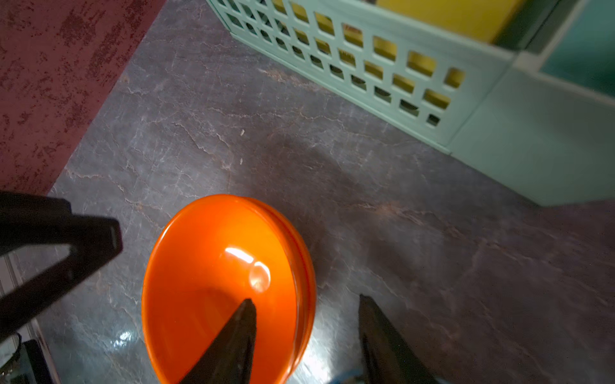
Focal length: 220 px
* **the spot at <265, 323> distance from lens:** 14.1 centimetres
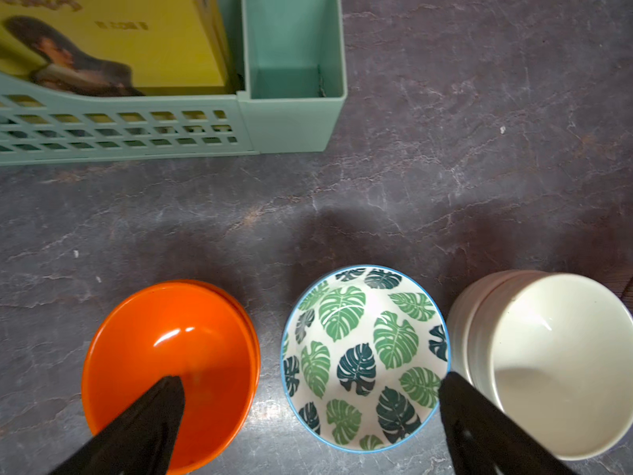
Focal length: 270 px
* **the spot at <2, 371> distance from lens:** 22.1 centimetres
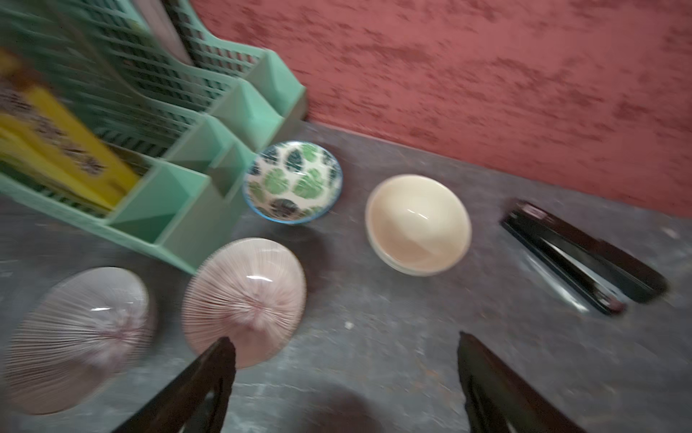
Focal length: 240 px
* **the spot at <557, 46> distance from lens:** 26.8 centimetres
